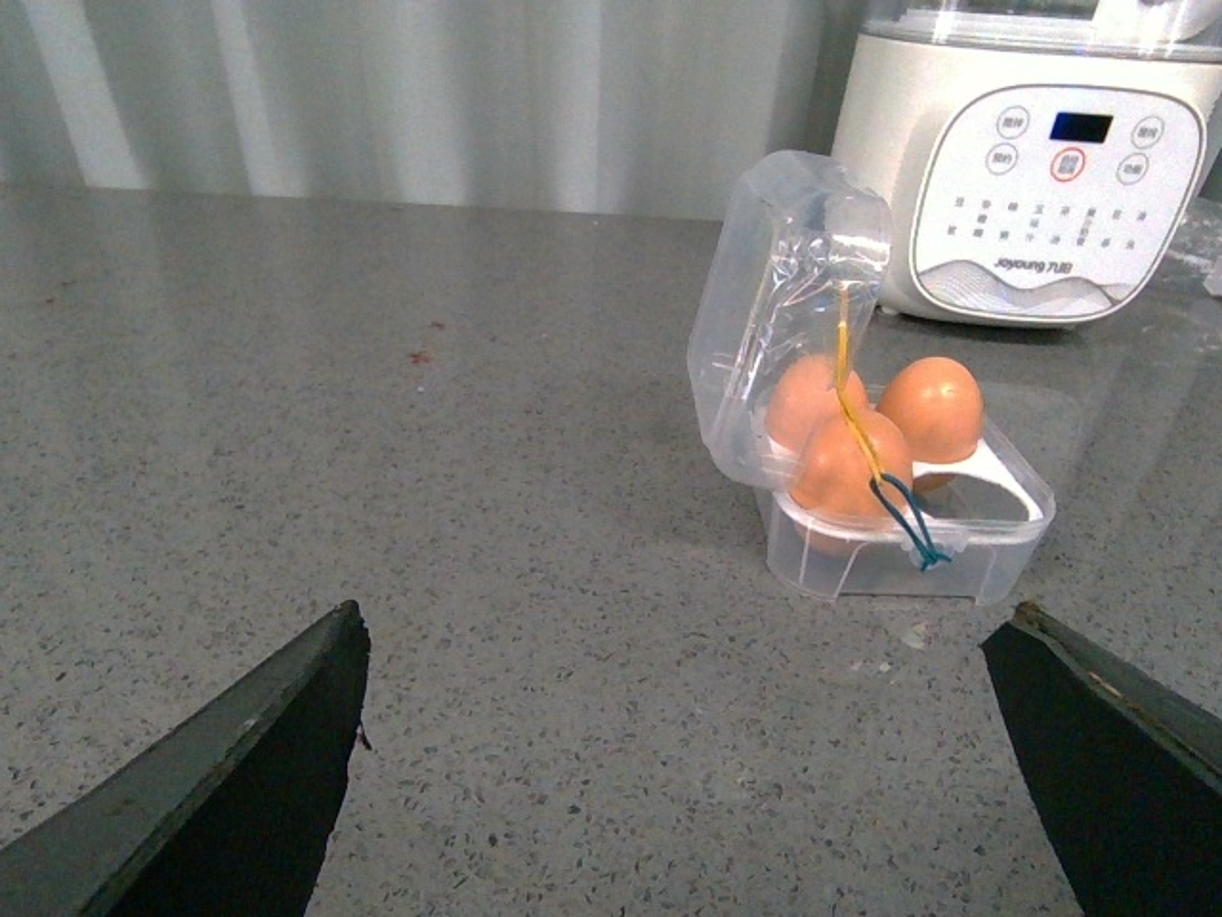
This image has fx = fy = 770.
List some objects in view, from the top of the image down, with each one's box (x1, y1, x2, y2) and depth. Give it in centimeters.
- white rice cooker: [832, 0, 1222, 327], 42.6 cm
- clear plastic container: [687, 151, 1054, 604], 20.6 cm

